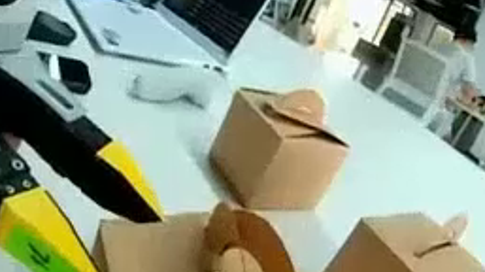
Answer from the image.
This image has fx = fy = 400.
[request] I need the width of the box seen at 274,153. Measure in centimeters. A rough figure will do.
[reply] roughly 14 cm
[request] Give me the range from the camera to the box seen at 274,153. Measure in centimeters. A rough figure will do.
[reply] roughly 35 cm
